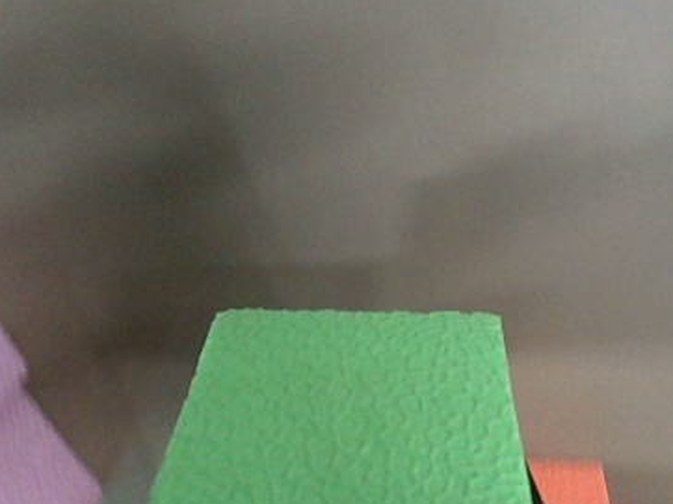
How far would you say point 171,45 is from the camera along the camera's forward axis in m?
0.195

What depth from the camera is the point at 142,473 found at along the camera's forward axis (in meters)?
0.285

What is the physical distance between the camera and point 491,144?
19.5 centimetres

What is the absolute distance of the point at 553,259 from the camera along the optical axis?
0.691ft

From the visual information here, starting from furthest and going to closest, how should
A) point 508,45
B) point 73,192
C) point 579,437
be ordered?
point 579,437 → point 73,192 → point 508,45

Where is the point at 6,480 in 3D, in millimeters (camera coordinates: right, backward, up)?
(-108, -253, -75)

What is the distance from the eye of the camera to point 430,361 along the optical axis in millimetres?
136

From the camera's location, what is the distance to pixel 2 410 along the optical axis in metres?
0.257

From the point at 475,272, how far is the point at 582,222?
0.117 feet

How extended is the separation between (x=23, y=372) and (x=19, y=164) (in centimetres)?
8.2

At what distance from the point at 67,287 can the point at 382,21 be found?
0.136 meters

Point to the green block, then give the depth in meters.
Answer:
[335, 454], 0.118 meters

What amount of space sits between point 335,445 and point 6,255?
16.4 centimetres

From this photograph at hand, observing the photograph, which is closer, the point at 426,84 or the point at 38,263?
the point at 426,84

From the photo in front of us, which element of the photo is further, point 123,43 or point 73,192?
point 73,192

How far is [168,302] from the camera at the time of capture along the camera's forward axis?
241mm

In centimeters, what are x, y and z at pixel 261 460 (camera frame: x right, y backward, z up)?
(-1.2, -11.7, -3.3)

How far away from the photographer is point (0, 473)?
0.251 m
